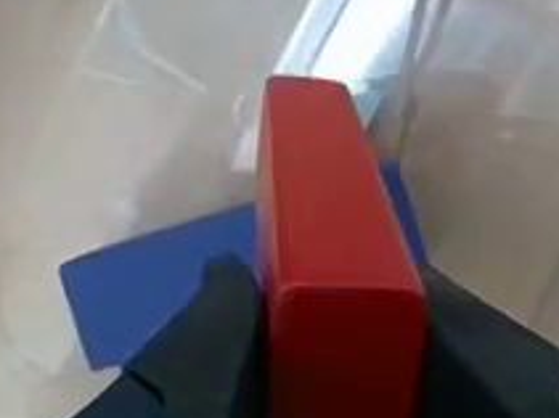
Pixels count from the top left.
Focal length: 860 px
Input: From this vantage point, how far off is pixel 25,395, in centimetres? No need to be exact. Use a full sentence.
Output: Pixel 25,395 sits 21 centimetres from the camera.
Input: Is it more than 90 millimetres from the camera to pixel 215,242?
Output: yes
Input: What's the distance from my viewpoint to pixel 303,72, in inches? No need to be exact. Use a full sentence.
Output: The distance from the camera to pixel 303,72 is 8 inches.
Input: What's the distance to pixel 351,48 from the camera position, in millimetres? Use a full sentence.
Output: From the viewpoint of this photo, pixel 351,48 is 194 millimetres away.
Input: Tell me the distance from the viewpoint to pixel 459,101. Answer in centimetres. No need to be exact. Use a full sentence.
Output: Pixel 459,101 sits 19 centimetres from the camera.
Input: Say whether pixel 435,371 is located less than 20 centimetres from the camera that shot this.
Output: yes
